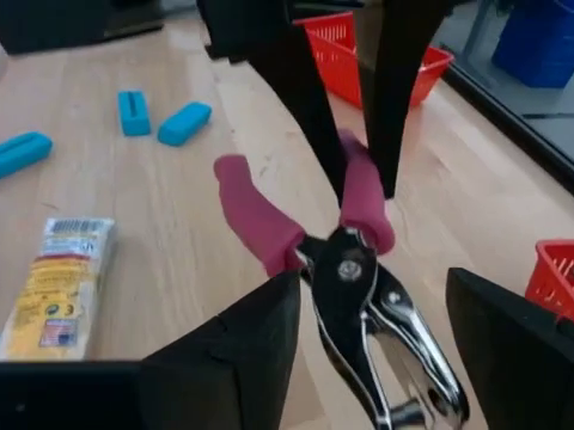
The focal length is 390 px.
If the blue block at pixel (0, 160) were pushed a little toward the left edge of the frame, would it get farther from the centre?
yes
If the blue block at pixel (0, 160) gets towed away from the middle of the image, which side goes first, left or right?
left
Which vertical edge of the picture, left or right, is furthest from the light-blue block at pixel (133, 105)?
right
